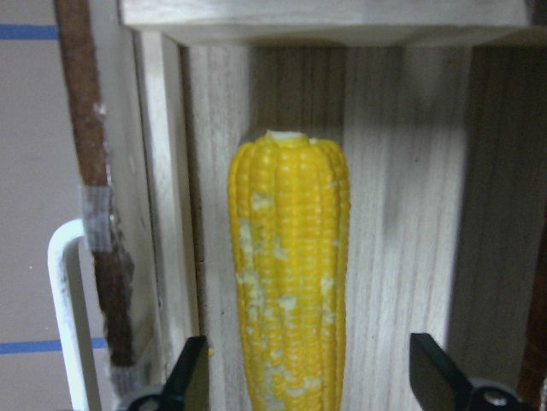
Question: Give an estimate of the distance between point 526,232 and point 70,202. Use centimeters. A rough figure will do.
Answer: I'd say 30 centimeters.

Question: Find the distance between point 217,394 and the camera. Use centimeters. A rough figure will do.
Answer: Roughly 22 centimeters from the viewpoint.

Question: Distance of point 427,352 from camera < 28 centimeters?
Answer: Yes

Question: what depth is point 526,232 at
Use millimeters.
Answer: It's roughly 205 millimeters from the lens.

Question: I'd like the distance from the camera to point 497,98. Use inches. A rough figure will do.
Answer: Depth: 7 inches.

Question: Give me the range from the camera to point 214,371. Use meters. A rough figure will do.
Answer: 0.21 meters.

